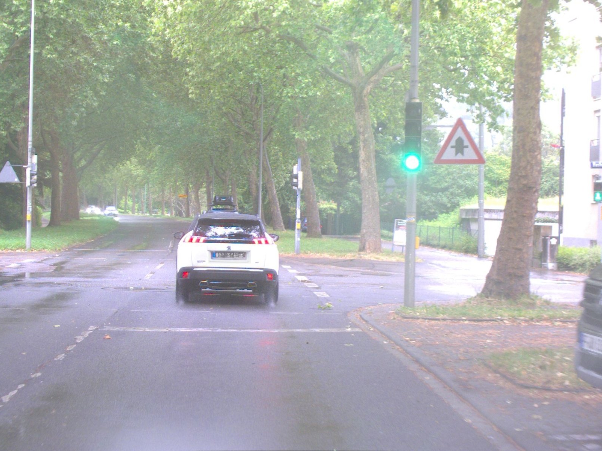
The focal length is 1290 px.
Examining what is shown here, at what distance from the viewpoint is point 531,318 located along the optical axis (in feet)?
60.4

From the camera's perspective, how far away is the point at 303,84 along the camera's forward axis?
60977 millimetres

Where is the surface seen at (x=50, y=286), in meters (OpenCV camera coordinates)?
(-4.88, 1.19, 25.09)

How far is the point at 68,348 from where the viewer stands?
1426 centimetres

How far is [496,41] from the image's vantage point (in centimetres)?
3865

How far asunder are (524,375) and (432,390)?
3.01 ft

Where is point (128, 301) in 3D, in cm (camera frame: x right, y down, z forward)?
(-289, 127, 2162)

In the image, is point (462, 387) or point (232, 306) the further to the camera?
point (232, 306)

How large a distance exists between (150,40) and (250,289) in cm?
3500

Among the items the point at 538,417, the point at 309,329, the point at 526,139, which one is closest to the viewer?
the point at 538,417

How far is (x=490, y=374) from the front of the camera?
40.3 ft

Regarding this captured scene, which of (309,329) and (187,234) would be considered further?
(187,234)

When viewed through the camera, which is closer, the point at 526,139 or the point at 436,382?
the point at 436,382

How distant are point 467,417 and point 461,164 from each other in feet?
34.3

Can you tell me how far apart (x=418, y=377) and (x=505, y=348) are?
3.00 m

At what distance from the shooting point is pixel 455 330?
17094 mm

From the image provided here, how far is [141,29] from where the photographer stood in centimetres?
4827

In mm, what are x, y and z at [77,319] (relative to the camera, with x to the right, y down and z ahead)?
(-3208, 1343, 18475)

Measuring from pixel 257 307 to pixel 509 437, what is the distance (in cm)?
1241

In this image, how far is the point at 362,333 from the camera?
16.7 metres

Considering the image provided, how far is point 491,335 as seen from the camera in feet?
54.3

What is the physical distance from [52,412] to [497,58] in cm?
3028

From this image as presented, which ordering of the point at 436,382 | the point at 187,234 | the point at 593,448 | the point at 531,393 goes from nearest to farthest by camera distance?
the point at 593,448 < the point at 531,393 < the point at 436,382 < the point at 187,234
